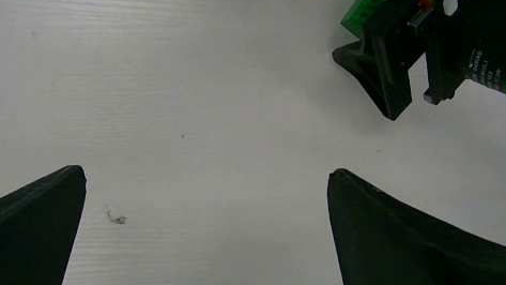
Pulling the green brick at pixel <366, 4> to centre it in the picture: is the trailing edge its right or left side?
(A) left
(B) right
B
If the camera turned toward the green brick at pixel <366, 4> and badly overshot, from which edge of the view would the green brick at pixel <366, 4> leave, right or left?
(A) left
(B) right
A
